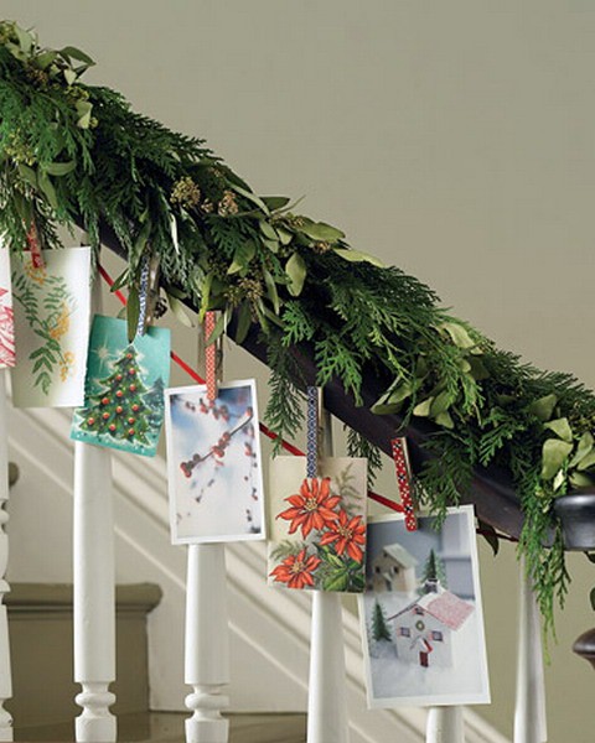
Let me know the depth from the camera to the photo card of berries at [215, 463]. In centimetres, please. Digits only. 193.8
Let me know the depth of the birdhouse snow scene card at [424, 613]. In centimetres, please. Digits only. 189.5
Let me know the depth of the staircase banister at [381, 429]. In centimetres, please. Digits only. 192.4
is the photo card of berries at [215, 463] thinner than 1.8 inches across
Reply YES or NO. NO.
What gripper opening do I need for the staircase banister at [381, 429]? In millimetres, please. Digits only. 59
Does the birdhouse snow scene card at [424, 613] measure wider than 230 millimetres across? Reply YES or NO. NO.
